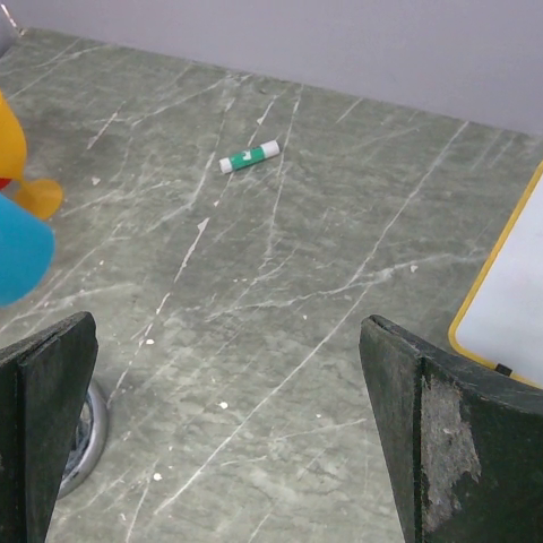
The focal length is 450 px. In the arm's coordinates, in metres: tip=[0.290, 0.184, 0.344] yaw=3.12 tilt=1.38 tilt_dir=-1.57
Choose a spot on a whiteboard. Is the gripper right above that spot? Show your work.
Whiteboard: at (526, 319)
Spot straight below the gripper: (278, 446)
Error right in the picture ~ 0.241 m
Error up in the picture ~ 0.101 m
Picture right, in the arm's axes = (cos(yaw), sin(yaw)) = (cos(3.12), sin(3.12)) = (-1.000, 0.022)
Picture up, in the arm's axes = (-sin(yaw), cos(yaw)) = (-0.022, -1.000)
Move = error right * picture right + error up * picture up = 0.241 * (-1.000, 0.022) + 0.101 * (-0.022, -1.000) = (-0.243, -0.096) m
Goal = tip + move = (0.290, 0.184) + (-0.243, -0.096) = (0.047, 0.088) m
Length of the move = sqrt((-0.243)**2 + (-0.096)**2) = 0.261 m
Lined up (within 0.02 m)? 0.261 >= 0.02, so no
